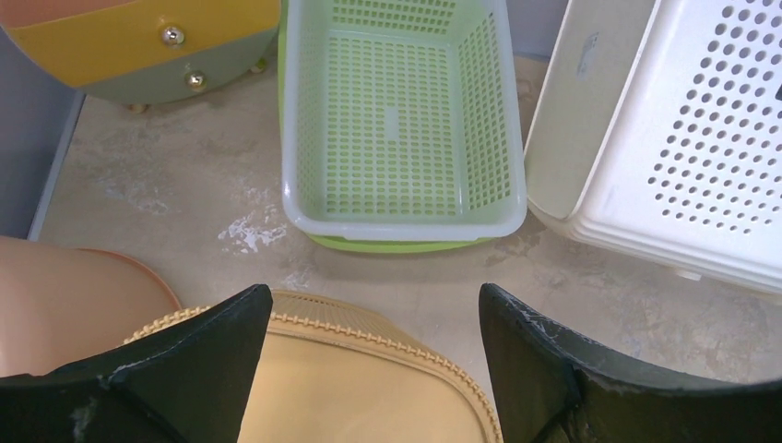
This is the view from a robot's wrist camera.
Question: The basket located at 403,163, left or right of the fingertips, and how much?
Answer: 1.7 cm right.

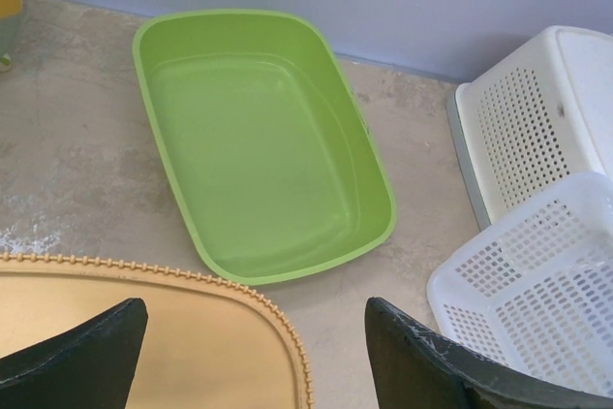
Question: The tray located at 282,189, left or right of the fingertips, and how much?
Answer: 1.3 cm right.

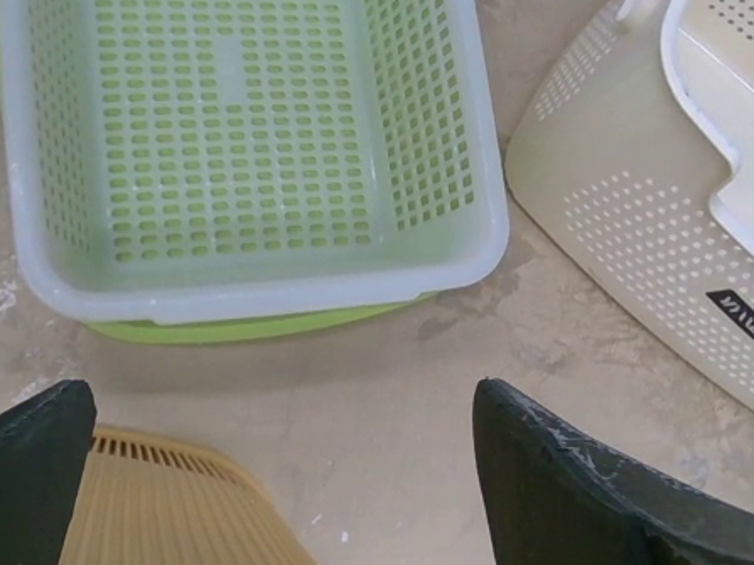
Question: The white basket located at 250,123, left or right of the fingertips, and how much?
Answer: 4.1 cm left.

